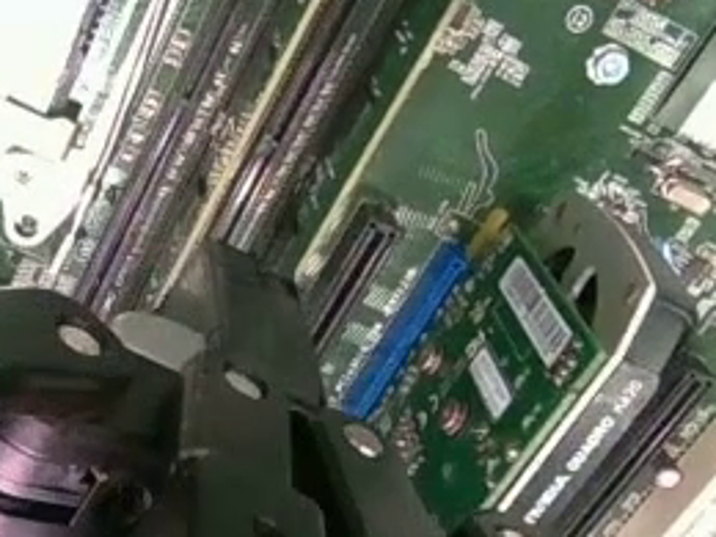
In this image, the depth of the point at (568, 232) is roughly 21.4cm.
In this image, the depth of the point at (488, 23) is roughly 22.9cm.
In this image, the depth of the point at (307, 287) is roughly 24.7cm.
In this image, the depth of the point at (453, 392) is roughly 21.8cm.
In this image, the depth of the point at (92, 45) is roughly 21.5cm.
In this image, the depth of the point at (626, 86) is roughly 23.9cm.
